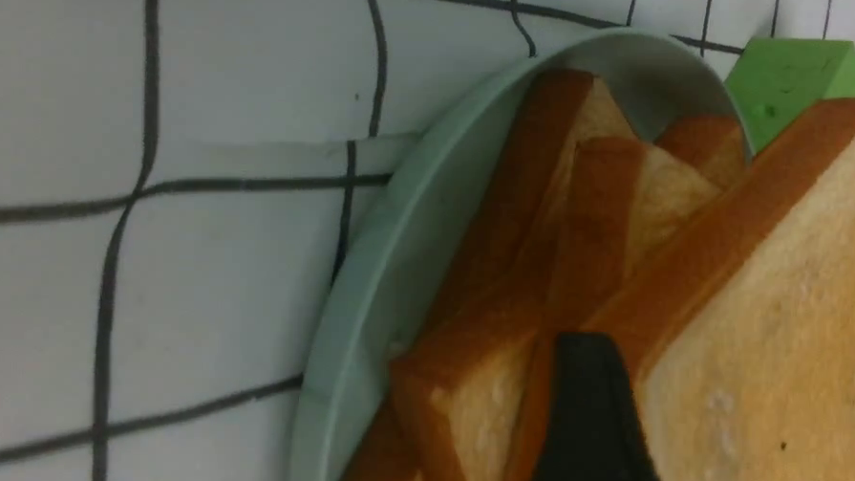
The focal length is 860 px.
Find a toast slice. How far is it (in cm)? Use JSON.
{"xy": [635, 191], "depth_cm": 16.1}
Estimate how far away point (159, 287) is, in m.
0.15
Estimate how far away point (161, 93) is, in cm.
14.1
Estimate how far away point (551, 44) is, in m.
0.22
